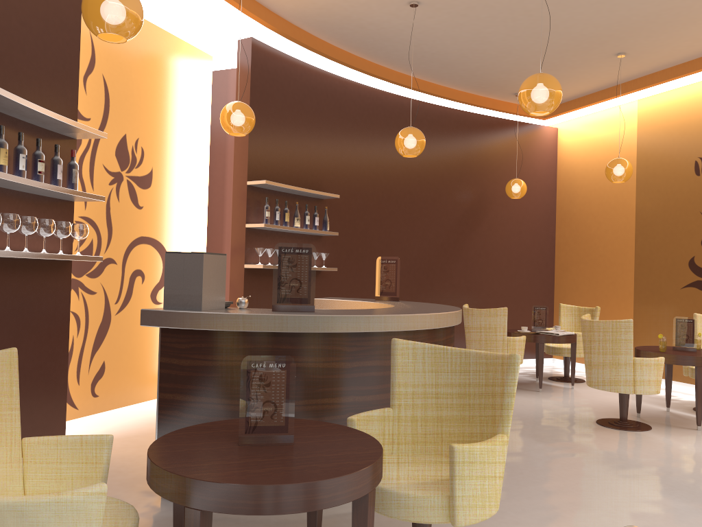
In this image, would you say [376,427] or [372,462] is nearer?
[372,462]

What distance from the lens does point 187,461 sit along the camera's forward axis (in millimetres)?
2077

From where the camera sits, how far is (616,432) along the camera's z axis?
213 inches

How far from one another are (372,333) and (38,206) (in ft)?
7.70

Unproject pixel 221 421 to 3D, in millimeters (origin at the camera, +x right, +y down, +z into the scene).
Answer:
(-564, 687, 2641)

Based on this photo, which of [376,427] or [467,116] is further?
[467,116]

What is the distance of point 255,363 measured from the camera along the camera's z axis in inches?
91.1

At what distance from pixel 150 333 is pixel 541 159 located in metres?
6.59

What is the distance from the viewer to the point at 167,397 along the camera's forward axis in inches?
138

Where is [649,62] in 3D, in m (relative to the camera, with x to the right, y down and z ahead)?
(3.60, -2.43, 7.33)

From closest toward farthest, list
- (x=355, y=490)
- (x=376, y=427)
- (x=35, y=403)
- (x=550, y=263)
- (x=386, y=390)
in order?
(x=355, y=490), (x=376, y=427), (x=386, y=390), (x=35, y=403), (x=550, y=263)

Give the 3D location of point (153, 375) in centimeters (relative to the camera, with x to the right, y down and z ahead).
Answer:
(-202, 114, 622)

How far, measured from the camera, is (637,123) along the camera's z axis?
841cm

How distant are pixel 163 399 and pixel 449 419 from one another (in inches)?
65.3

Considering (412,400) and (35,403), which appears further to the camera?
(35,403)

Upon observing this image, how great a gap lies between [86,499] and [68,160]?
3097 millimetres

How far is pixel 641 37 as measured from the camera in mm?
6601

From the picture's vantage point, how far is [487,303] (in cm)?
917

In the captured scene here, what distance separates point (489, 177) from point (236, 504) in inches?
314

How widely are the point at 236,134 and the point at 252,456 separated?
368 centimetres

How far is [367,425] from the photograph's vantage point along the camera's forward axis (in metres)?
2.89

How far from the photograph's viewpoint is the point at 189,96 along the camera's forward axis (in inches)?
262

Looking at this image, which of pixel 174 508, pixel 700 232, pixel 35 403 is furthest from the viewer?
pixel 700 232
